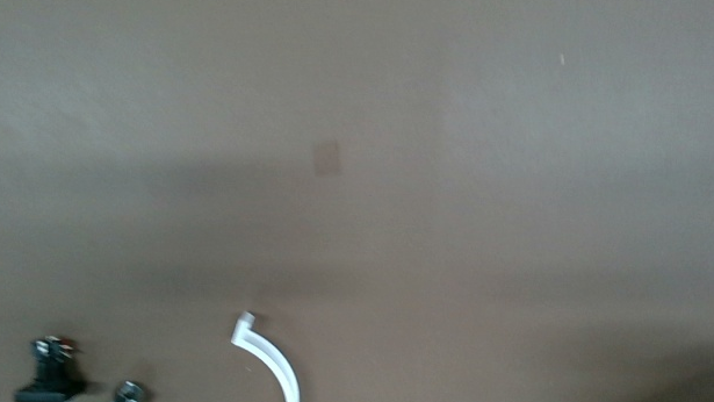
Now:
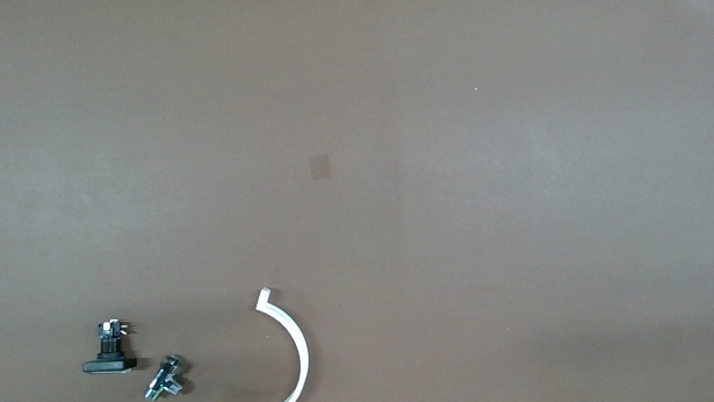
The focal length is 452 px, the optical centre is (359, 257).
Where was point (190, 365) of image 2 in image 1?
[153, 394]
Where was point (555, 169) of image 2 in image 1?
[654, 181]
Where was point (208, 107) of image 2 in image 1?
[166, 57]
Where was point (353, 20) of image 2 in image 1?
out of view
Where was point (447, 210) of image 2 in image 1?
[496, 228]
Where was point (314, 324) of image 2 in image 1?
[306, 356]
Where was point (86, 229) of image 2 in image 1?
[5, 220]
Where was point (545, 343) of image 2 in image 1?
[595, 397]
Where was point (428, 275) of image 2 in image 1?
[460, 309]
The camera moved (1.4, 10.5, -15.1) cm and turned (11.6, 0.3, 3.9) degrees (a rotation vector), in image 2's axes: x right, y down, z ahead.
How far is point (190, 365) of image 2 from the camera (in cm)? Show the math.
Same point in image 1: (153, 394)
Lens distortion: small
Corrected for the turn = (153, 394) rotated by (-11.6, -0.3, -3.9) degrees = (145, 518)
Parallax in y = 518 - 365 = 153 px
Pixels from centre = 518 - 257 = 261 px
Depth = (focal length × move down - pixels from centre × move ahead) / parallax = (452 × 10.5 - 261 × (-15.1)) / 153 = (4746 - (-3941.1)) / 153 = 8687.1 / 153 = 56.8 cm
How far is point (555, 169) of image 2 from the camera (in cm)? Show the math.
Same point in image 1: (654, 181)
Lens distortion: small
Corrected for the turn = (654, 181) rotated by (-11.6, -0.3, -3.9) degrees = (643, 254)
Parallax in x = 643 - 555 = 88 px
Pixels from centre = 643 - 359 = 284 px
Depth = (focal length × move right - pixels from centre × move ahead) / parallax = (452 × 1.4 - 284 × (-15.1)) / 88 = (632.8 - (-4288.4)) / 88 = 4921.2 / 88 = 55.9 cm
